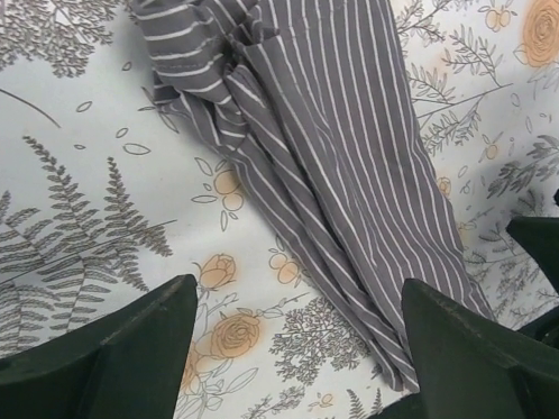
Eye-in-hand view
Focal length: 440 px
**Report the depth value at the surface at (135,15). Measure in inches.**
Looks like 6.3 inches.

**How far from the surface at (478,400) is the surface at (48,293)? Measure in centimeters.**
The distance is about 16.3 centimeters.

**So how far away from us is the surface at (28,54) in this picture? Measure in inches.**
That's 6.0 inches.

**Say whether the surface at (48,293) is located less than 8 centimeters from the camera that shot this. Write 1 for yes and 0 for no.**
0

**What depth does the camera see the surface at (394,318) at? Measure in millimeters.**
About 249 millimeters.

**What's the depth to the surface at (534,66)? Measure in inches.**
Looks like 10.4 inches.

